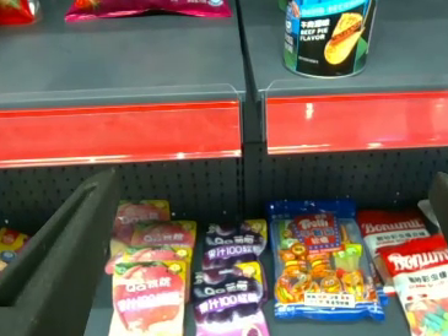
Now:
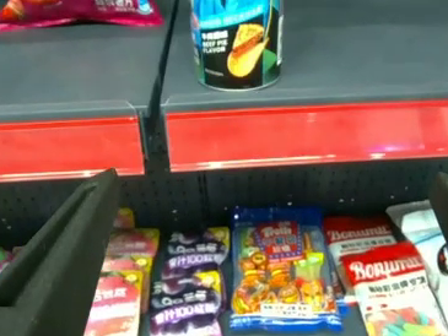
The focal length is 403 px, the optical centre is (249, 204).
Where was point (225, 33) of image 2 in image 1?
[326, 22]
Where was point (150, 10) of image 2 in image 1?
[220, 2]
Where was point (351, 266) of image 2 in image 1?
[390, 257]
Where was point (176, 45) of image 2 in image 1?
[251, 35]
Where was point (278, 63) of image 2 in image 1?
[366, 52]
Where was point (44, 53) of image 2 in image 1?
[124, 41]
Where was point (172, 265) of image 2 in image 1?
[212, 256]
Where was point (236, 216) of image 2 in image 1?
[272, 208]
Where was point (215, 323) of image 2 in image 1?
[259, 312]
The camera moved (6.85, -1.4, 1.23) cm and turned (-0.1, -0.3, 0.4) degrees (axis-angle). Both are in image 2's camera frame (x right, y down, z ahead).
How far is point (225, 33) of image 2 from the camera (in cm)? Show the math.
In image 1: (326, 22)
Lens distortion: small
With the camera's turn undone = (326, 22) rotated by (0.1, 0.3, -0.4) degrees = (327, 20)
Parallax in x = 327 - 225 = 102 px
Pixels from centre = 327 - 249 = 78 px
Depth = (focal length · move right - pixels from centre · move ahead) / parallax = (403 · 6.85 - 78 · 1.23) / 102 = (2760.55 - 95.94) / 102 = 2664.61 / 102 = 26.1 cm
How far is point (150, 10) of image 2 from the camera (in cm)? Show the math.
In image 1: (220, 2)
Lens distortion: small
With the camera's turn undone = (220, 2) rotated by (0.1, 0.3, -0.4) degrees = (221, 1)
Parallax in x = 221 - 150 = 71 px
Pixels from centre = 221 - 249 = -28 px
Depth = (focal length · move right - pixels from centre · move ahead) / parallax = (403 · 6.85 - (-28) · 1.23) / 71 = (2760.55 - (-34.44)) / 71 = 2794.99 / 71 = 39.4 cm
